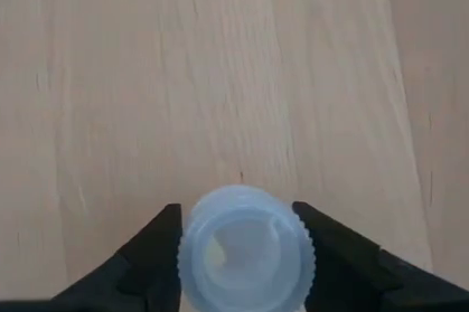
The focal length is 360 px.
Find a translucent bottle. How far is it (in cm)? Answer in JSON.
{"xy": [245, 256], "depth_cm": 8.3}
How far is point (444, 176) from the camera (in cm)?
14.2
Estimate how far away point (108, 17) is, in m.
0.148
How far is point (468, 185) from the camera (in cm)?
14.2
